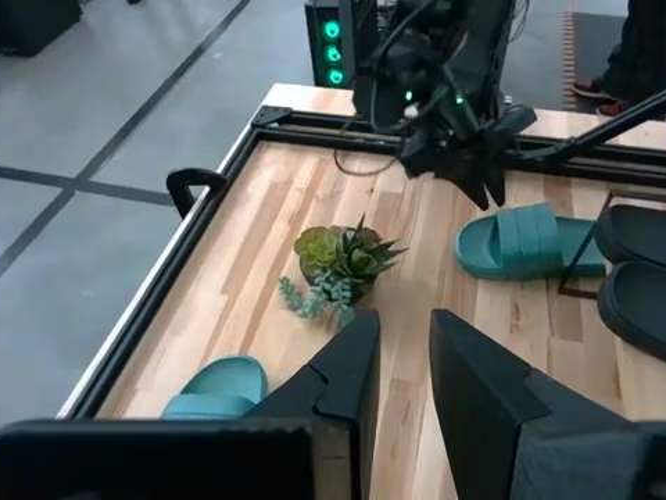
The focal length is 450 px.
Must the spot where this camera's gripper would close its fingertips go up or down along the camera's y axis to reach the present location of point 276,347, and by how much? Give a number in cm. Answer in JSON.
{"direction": "down", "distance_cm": 10.2}

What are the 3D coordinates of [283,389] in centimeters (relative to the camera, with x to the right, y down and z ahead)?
(-0.7, 2.1, 6.7)

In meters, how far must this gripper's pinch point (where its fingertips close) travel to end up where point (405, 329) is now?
0.470

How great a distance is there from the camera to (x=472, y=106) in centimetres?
44.0

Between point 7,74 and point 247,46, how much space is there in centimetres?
152.7

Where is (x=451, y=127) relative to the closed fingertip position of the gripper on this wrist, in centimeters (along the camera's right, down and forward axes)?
(10.1, -14.5, 34.0)

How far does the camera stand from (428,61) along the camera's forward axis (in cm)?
43.4

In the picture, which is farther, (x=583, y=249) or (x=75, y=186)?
(x=75, y=186)

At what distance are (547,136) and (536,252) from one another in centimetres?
29.2

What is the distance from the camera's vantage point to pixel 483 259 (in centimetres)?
59.7

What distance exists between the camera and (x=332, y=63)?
2333 millimetres

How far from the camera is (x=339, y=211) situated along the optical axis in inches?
27.93

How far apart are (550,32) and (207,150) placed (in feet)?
7.257

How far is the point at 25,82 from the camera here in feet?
9.726

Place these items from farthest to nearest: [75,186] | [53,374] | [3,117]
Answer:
[3,117]
[75,186]
[53,374]

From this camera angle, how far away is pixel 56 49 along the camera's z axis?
323.2 cm

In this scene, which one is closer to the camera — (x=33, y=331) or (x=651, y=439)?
(x=651, y=439)

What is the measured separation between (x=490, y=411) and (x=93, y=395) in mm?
577

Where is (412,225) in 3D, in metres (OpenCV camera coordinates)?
(0.122, -0.037, 0.678)

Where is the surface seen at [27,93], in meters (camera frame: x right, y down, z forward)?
(-1.849, -0.948, 2.875)

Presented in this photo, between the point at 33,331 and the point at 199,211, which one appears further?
the point at 33,331

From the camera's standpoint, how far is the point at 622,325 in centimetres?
32.9

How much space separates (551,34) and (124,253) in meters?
2.728

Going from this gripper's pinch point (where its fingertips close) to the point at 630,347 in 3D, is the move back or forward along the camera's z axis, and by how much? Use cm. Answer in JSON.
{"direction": "forward", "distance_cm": 23.7}

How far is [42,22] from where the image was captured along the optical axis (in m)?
3.190

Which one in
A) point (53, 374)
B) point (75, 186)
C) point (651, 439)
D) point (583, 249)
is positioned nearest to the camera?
point (651, 439)

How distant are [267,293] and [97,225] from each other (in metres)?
1.727
